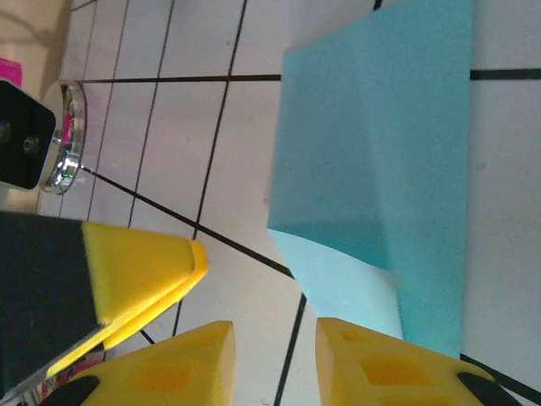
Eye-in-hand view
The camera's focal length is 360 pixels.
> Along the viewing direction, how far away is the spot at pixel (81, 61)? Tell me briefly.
The range from the camera to the spot at pixel (81, 61) is 17.9in.
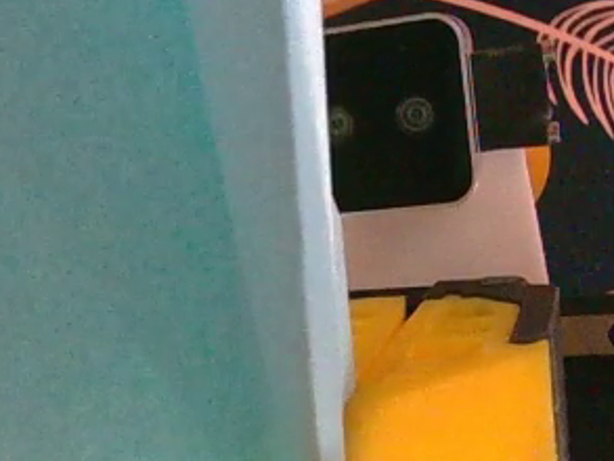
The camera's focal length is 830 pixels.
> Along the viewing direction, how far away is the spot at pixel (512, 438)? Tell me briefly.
The range from the camera to the spot at pixel (512, 438) is 4.5in.
